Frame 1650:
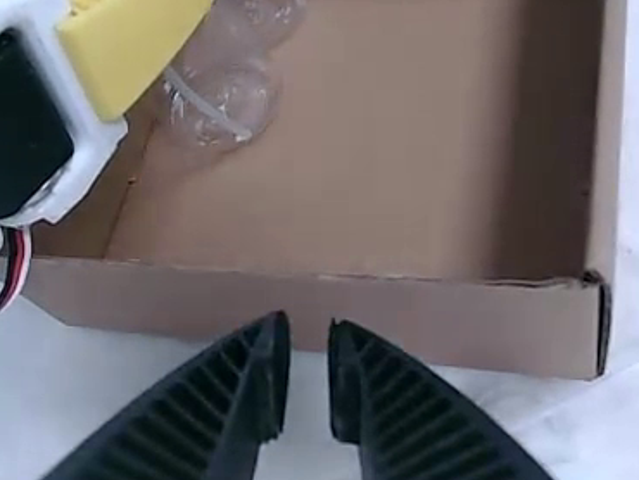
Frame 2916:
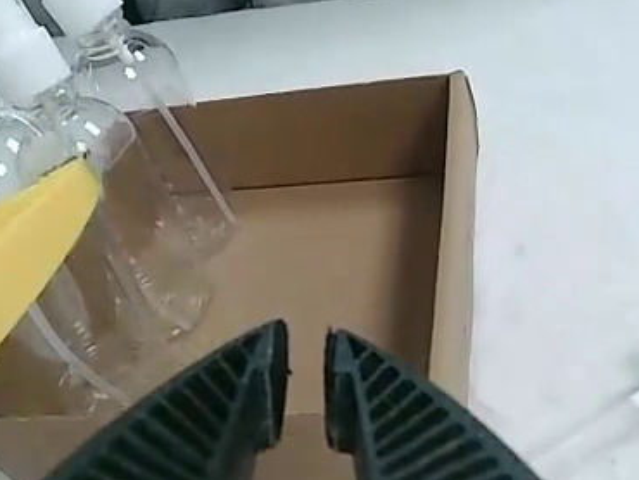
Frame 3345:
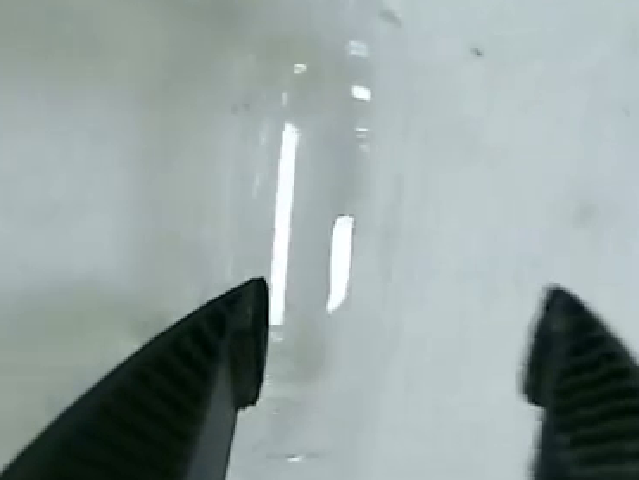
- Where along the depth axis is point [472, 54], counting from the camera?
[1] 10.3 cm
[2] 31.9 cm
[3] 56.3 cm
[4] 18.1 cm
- [4] 18.1 cm
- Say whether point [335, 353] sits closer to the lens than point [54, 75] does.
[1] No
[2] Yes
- [1] No
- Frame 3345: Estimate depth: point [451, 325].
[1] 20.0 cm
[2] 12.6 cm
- [1] 20.0 cm
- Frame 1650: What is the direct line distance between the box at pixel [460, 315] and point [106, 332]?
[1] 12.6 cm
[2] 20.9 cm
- [1] 12.6 cm
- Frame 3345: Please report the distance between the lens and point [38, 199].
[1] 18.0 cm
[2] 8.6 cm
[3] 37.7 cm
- [1] 18.0 cm
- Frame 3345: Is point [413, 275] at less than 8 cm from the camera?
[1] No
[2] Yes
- [1] No
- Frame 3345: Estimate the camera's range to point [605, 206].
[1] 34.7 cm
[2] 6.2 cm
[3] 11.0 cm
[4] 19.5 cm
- [4] 19.5 cm
